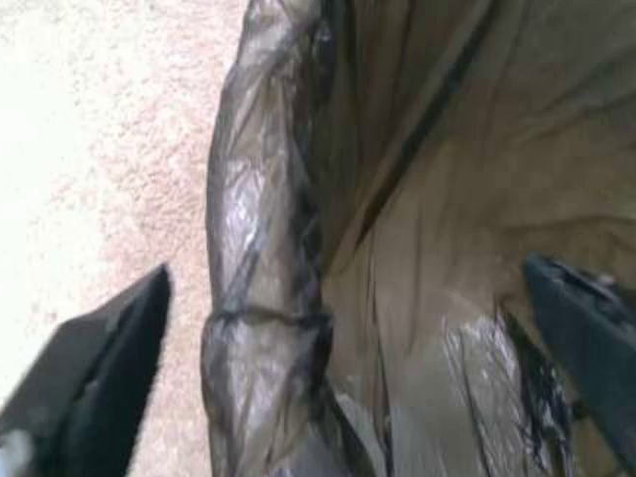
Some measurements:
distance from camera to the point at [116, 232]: 12 in
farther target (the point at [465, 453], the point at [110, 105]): the point at [110, 105]
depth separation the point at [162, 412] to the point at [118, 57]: 2 in
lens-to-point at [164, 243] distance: 12 in
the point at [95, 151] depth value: 13 in
